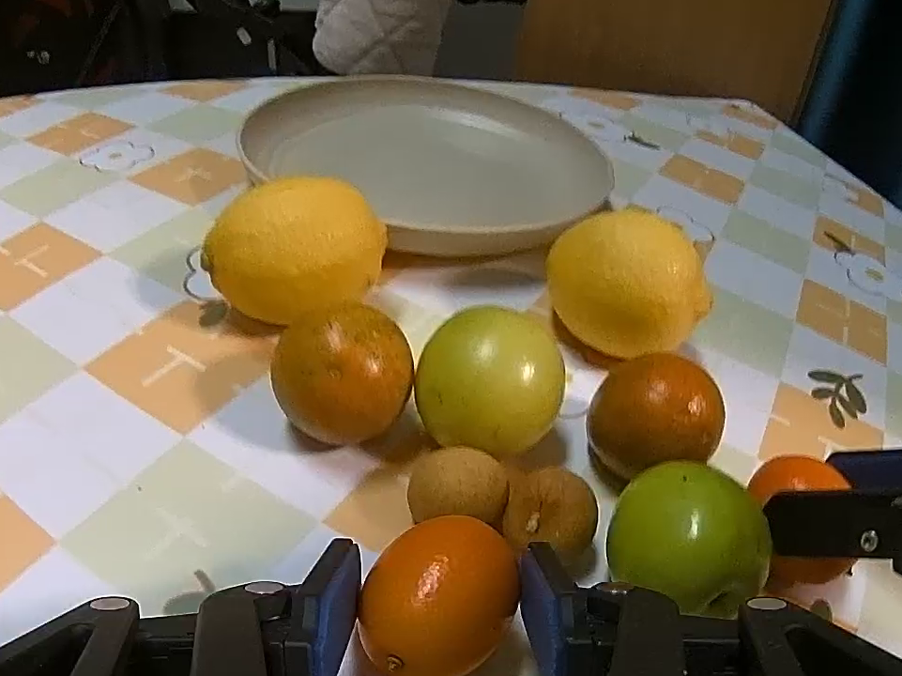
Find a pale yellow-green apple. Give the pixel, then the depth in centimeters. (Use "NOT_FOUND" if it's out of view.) 488,378, 20.3 cm
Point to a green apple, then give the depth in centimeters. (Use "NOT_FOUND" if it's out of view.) 688,545, 16.4 cm
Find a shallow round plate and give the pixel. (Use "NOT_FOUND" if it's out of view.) 453,231
